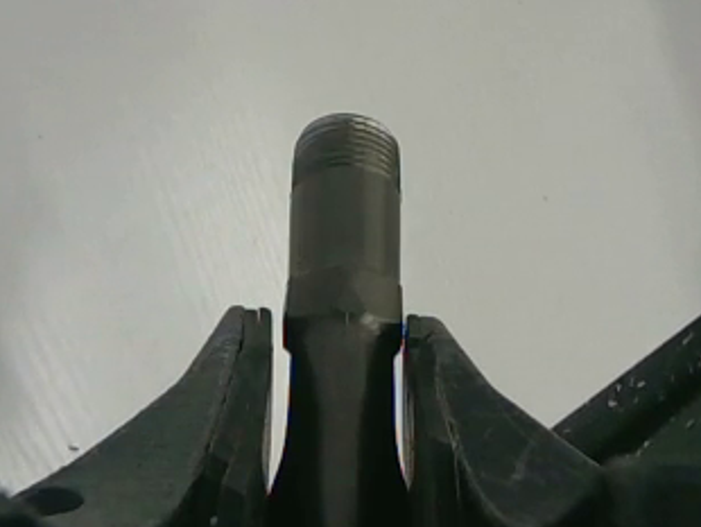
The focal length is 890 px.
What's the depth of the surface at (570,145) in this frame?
43.3 centimetres

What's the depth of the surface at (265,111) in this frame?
34.5 centimetres

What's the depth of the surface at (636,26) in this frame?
46.0 centimetres

